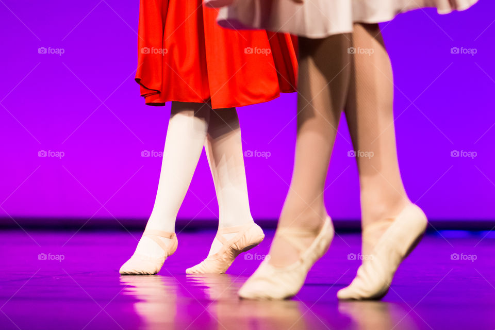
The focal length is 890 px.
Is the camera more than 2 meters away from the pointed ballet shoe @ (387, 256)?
No
